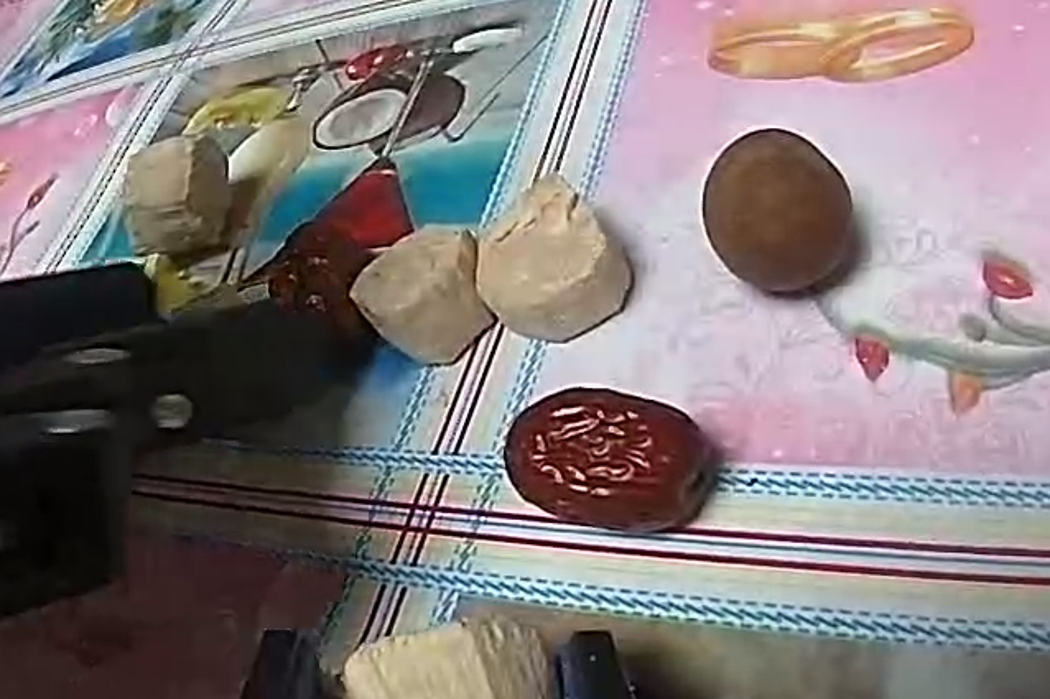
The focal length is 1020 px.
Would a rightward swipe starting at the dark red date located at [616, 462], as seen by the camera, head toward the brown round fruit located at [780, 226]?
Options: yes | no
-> yes
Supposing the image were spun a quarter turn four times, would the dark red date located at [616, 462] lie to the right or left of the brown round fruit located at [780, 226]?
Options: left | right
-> left
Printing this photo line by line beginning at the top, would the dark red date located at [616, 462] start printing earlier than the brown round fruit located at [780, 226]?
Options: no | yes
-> no
